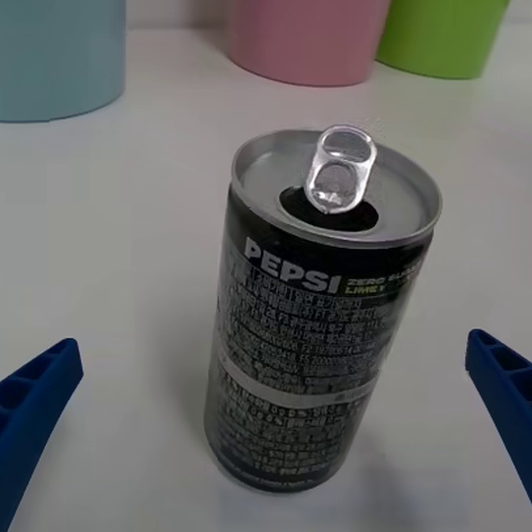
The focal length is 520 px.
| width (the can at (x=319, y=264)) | 4.8 centimetres |
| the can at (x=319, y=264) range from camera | 11.1 centimetres |
